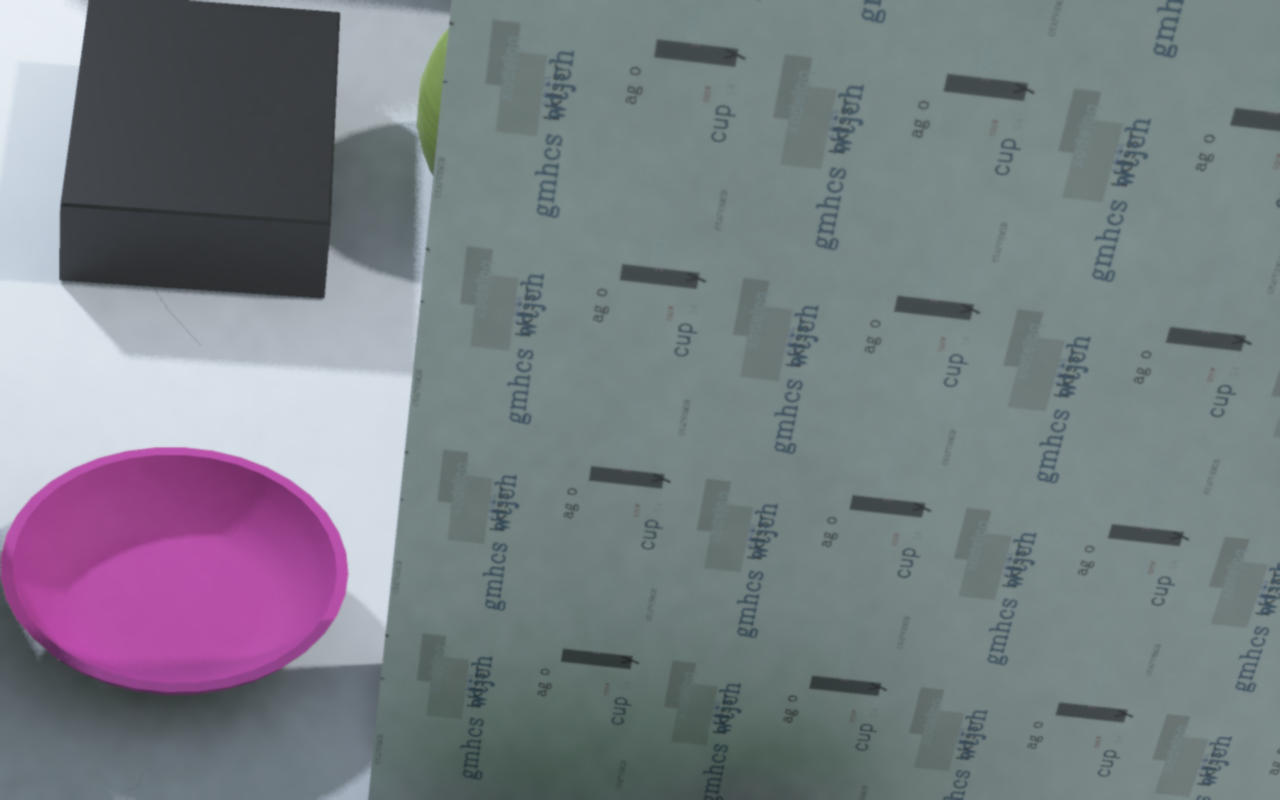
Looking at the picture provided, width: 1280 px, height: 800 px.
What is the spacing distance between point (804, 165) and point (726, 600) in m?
0.126

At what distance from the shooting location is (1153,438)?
0.754m

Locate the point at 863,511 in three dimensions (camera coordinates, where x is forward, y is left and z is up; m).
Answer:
(0.771, -0.050, -0.025)

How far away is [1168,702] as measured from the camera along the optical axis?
2.654ft

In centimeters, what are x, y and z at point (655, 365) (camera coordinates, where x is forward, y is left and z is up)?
(74.5, -0.3, 0.7)

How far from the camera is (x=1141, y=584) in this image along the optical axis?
0.784 m

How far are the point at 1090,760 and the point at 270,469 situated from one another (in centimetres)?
23.0

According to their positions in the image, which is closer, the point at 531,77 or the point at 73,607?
the point at 531,77

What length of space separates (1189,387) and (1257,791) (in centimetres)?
13.1

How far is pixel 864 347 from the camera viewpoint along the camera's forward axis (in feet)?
2.426

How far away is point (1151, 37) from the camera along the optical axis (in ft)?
2.242

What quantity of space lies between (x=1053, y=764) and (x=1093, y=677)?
31 millimetres

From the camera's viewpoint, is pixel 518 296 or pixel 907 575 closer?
pixel 518 296

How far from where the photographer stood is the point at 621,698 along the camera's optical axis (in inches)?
32.05

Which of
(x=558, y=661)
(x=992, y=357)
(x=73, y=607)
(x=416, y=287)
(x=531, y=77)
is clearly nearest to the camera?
(x=531, y=77)

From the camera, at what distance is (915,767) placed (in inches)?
32.54

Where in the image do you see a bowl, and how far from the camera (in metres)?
[174,570], 0.895 metres

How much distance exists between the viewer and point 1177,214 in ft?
2.338
